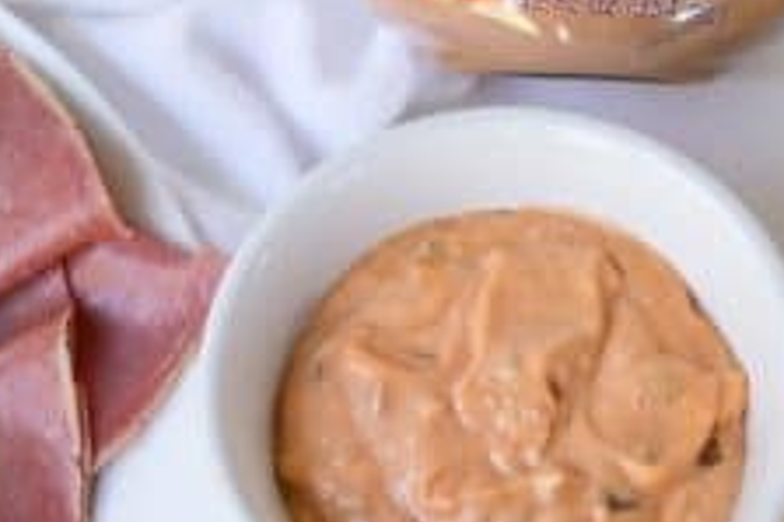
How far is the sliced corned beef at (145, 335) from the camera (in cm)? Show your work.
Edge pixels: (166, 241), (94, 470)
Actual span ≈ 4.8 cm
Apparent span = sqrt((166 - 94)^2 + (470 - 241)^2) = 240 px
Focal length ≈ 3310 px
Distance = focal length * actual span / apparent span = 3310 * 4.8 / 240 = 66.2 cm
